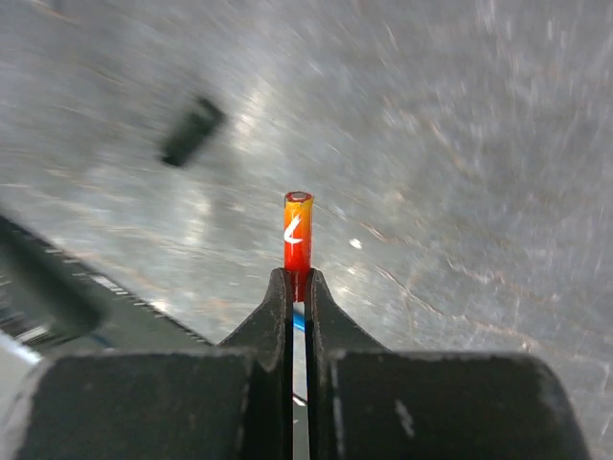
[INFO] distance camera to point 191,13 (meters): 0.27
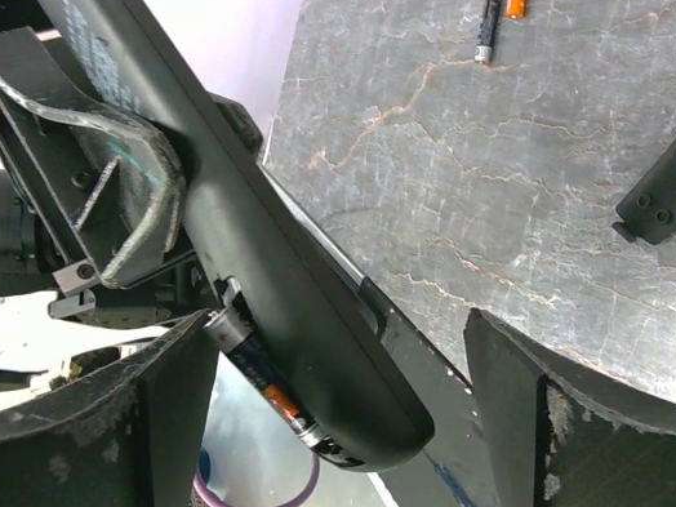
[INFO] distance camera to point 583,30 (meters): 0.26
